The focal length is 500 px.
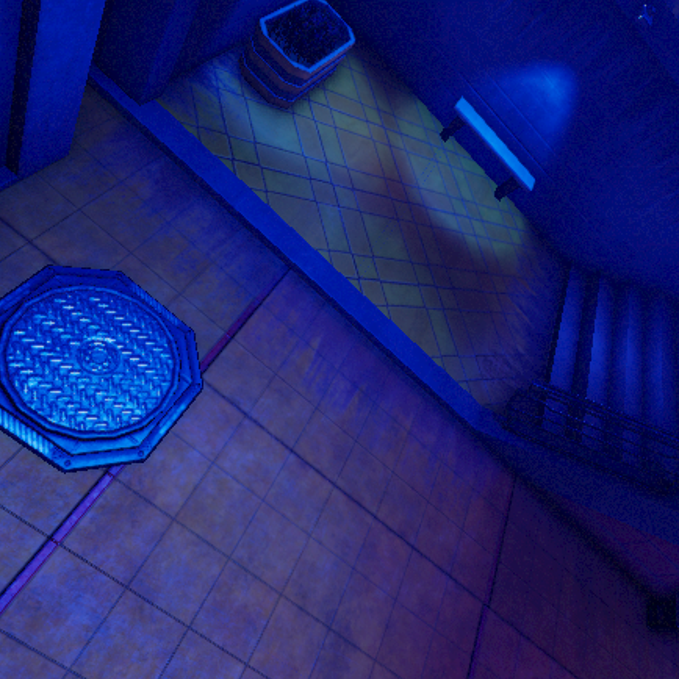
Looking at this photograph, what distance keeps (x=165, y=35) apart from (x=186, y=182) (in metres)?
1.66

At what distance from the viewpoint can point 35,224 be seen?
5.44m

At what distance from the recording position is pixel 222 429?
18.6 feet

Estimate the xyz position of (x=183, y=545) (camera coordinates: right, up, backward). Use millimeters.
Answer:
(-1532, -2042, -4938)

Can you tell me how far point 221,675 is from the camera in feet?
15.3

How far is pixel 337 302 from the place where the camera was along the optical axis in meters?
7.31

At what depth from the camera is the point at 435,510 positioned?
6917 mm

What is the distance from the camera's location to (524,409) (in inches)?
351

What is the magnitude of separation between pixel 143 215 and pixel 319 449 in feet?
11.8

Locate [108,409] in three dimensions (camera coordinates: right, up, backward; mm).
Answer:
(-2261, -694, -4972)

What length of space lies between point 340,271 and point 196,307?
7.89ft

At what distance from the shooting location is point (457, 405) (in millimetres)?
7868

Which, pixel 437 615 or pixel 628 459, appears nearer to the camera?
pixel 437 615

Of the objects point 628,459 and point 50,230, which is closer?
point 50,230

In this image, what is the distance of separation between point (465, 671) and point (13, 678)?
494cm

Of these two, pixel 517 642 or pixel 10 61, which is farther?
pixel 517 642

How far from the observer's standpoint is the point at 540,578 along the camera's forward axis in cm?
755

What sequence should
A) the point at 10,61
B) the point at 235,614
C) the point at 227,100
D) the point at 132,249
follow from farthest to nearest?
the point at 227,100
the point at 132,249
the point at 235,614
the point at 10,61

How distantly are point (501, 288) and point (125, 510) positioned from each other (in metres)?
7.98

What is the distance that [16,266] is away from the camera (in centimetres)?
515

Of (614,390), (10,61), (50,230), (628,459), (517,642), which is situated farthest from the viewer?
(614,390)

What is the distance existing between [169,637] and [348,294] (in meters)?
4.79

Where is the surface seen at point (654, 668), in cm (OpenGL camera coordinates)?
(538, -562, -820)
